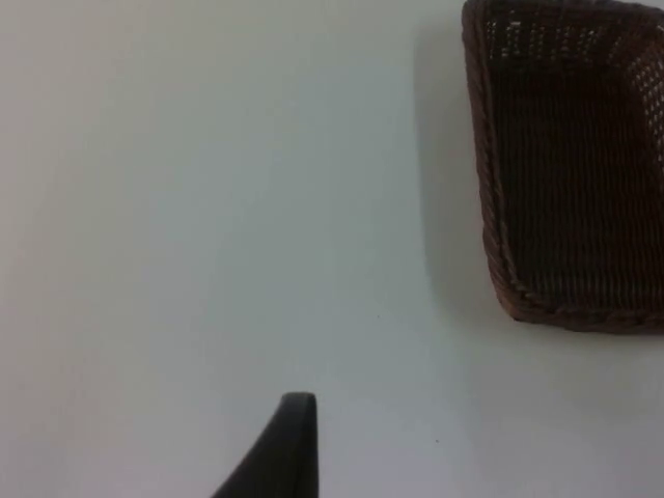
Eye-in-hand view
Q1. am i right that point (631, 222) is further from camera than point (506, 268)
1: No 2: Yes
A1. 2

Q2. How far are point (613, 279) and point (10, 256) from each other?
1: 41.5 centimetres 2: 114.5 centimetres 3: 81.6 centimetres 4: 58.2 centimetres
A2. 1

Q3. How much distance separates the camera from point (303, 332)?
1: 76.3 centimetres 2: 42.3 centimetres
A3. 2

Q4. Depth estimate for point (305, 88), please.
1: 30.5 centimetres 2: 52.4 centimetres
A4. 2

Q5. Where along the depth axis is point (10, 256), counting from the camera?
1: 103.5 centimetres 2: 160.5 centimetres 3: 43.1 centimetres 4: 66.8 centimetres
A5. 3

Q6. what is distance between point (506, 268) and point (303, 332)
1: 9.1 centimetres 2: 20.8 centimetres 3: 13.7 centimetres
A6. 3

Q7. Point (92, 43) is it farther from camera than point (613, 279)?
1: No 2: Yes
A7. 2

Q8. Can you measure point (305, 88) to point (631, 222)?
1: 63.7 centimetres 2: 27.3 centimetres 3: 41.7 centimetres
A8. 2

